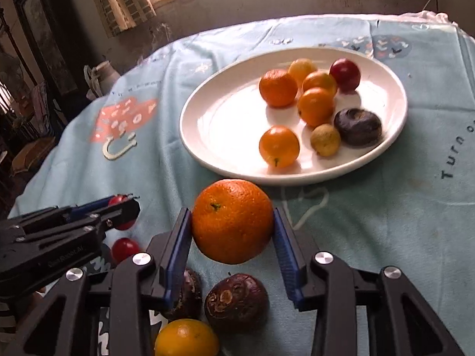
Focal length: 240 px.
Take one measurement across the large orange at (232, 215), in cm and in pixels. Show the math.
Actual span ≈ 4.4 cm
Opposite edges: (232, 179), (232, 264)
Span in the image = 264 − 179 = 85 px
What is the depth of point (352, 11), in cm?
80.7
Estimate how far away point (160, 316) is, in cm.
14.5
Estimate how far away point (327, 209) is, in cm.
16.9
